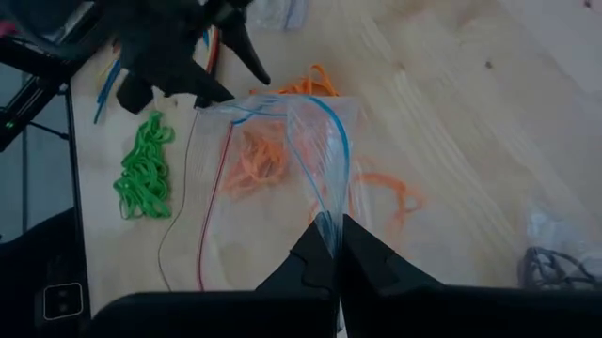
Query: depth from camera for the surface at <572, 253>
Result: About 19.2 cm from the camera.
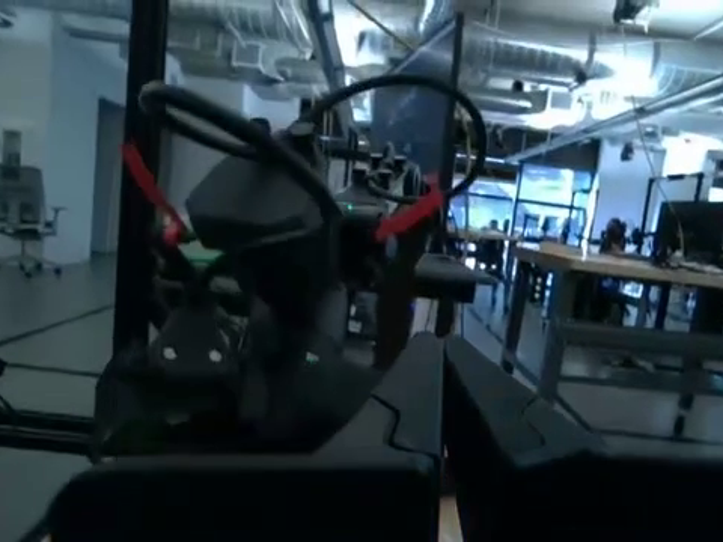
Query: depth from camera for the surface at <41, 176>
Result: About 460.9 cm from the camera.
